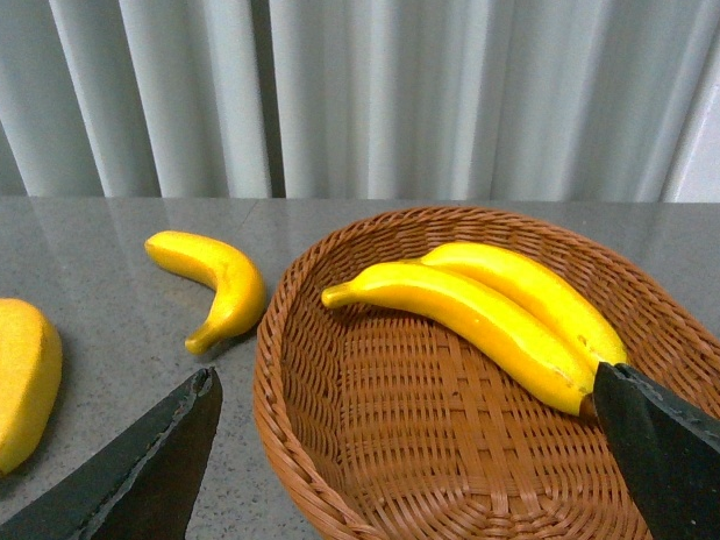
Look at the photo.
- pixel [68, 22] observed depth: 53.5 cm
- banana basket (x, y): [414, 432]
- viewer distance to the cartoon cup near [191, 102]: no cartoon cup in view
